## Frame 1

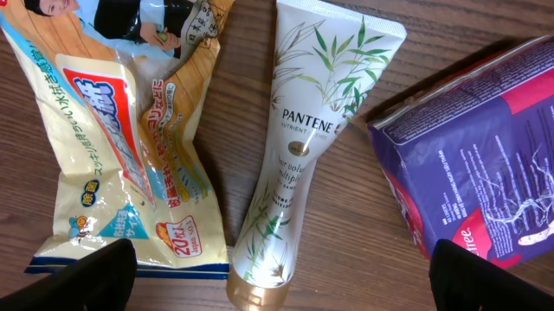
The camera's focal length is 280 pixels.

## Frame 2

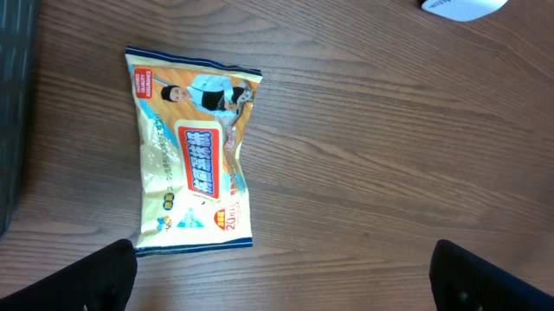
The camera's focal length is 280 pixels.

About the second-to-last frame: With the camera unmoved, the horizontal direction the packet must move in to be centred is left.
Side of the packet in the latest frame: left.
